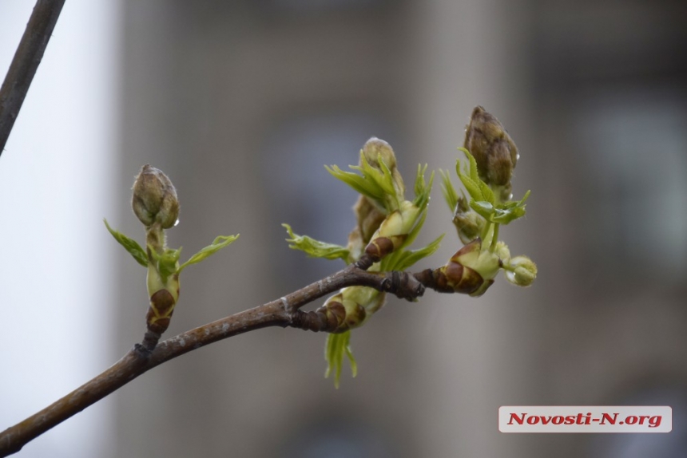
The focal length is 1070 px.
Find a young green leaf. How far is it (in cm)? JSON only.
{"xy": [315, 246], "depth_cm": 24.0}
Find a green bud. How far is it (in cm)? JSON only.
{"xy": [491, 151], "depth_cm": 23.1}
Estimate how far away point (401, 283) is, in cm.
21.9
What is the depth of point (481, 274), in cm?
22.7
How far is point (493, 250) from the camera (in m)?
0.228
